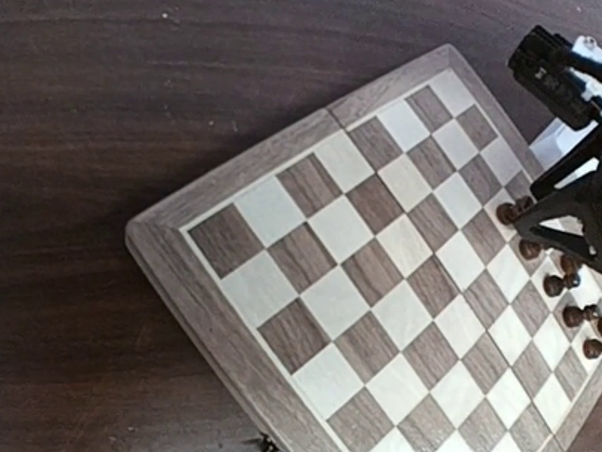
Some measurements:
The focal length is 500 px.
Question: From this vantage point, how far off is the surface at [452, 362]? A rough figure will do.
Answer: 283 mm

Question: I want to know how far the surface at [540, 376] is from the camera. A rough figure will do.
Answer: 304 mm

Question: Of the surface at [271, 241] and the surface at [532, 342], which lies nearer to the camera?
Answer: the surface at [271, 241]

